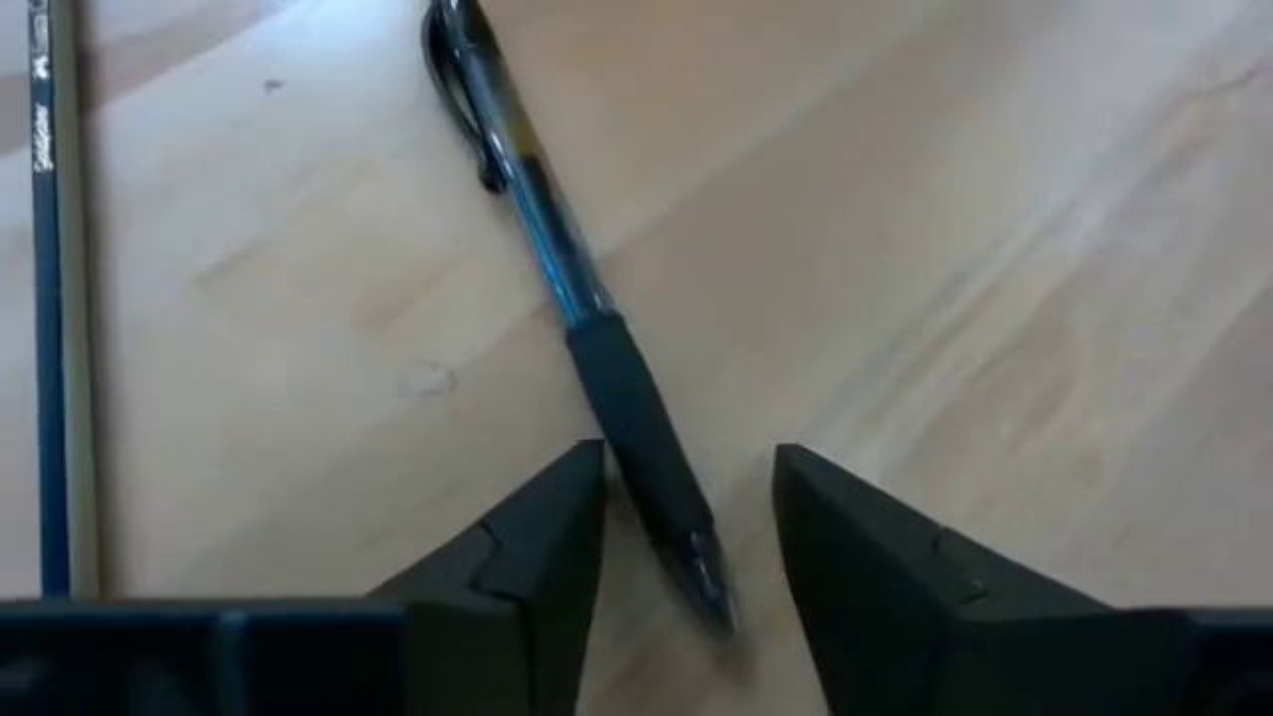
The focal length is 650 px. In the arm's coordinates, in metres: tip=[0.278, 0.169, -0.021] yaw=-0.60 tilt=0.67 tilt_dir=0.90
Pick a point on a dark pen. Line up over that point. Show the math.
Dark pen: pixel (577, 329)
Spot straight below the gripper: (700, 476)
Error right in the picture: about -0.020 m
Error up in the picture: about 0.020 m
Picture right, in the arm's axes = (cos(yaw), sin(yaw)) = (cos(-0.60), sin(-0.60)) = (0.825, -0.565)
Picture up, in the arm's axes = (-sin(yaw), cos(yaw)) = (0.565, 0.825)
Move = error right * picture right + error up * picture up = -0.020 * (0.825, -0.565) + 0.020 * (0.565, 0.825) = (-0.005, 0.028) m
Goal = tip + move = (0.278, 0.169) + (-0.005, 0.028) = (0.273, 0.197) m
Length of the move = sqrt((-0.005)^2 + 0.028^2) = 0.028 m
Lined up to begin with (within 0.02 m)? 0.028 >= 0.02, so no
